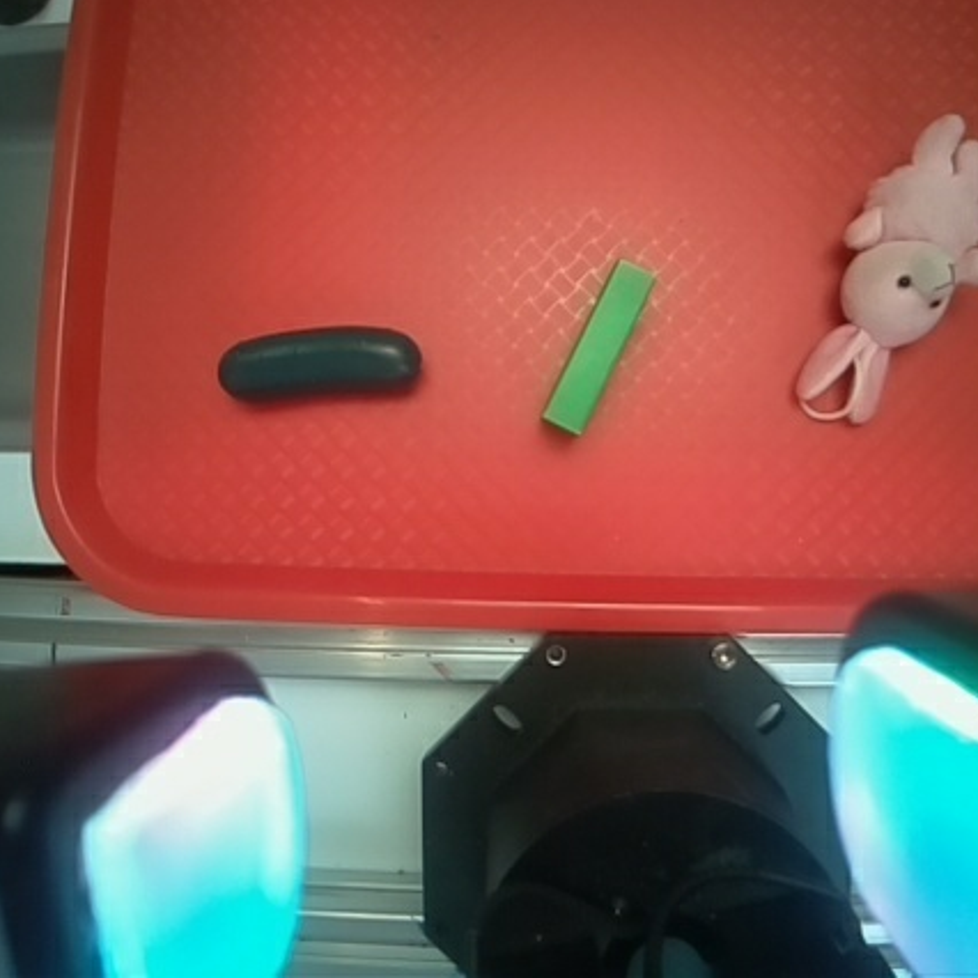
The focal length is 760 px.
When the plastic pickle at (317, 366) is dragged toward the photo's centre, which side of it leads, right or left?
right
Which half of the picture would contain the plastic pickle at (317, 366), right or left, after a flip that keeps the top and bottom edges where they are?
right
